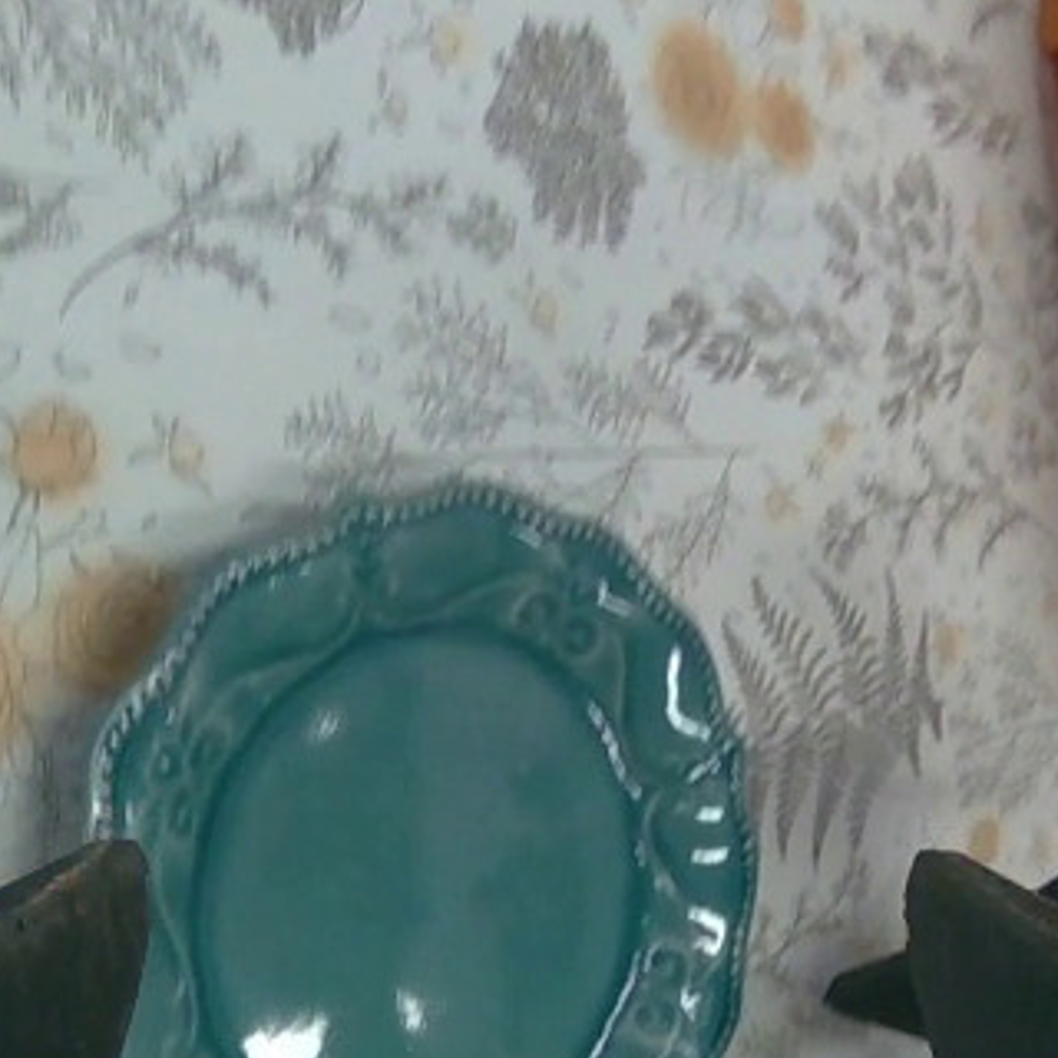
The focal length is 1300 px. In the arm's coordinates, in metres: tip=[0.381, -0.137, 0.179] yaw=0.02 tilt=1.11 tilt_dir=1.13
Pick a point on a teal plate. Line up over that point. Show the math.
Teal plate: pixel (418, 772)
Where the gripper would land: (20, 833)
Gap right in the image ~ 0.092 m
Gap up in the image ~ 0.013 m
Image right, in the arm's axes = (cos(yaw), sin(yaw)) = (cos(0.02), sin(0.02)) = (1.000, 0.020)
Image up, in the arm's axes = (-sin(yaw), cos(yaw)) = (-0.020, 1.000)
Move = gap right * image right + gap up * image up = 0.092 * (1.000, 0.020) + 0.013 * (-0.020, 1.000) = (0.092, 0.015) m
Target = tip + move = (0.381, -0.137) + (0.092, 0.015) = (0.473, -0.122) m
Distance to move = sqrt(0.092**2 + 0.015**2) = 0.093 m
Already lined up (within 0.02 m)? 0.093 >= 0.02, so no
